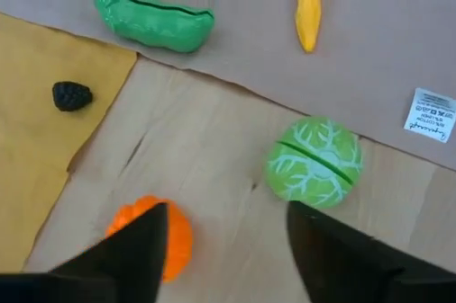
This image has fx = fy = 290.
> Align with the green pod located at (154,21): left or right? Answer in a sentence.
Relative to the end effector, the green pod located at (154,21) falls on the left.
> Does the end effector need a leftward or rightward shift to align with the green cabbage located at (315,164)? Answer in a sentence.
From the hand's current position, the green cabbage located at (315,164) is to the right.
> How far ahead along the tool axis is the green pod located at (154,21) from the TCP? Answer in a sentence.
Projected onto the approach axis, the distance from the fingertips to the green pod located at (154,21) comes to 12.6 cm.
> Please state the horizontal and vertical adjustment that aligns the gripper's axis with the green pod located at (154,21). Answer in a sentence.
To line the gripper up with the green pod located at (154,21) in its own frame, it should move 3.8 cm to the left and 8.0 cm up.
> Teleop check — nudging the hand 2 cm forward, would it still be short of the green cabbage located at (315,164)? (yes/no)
yes
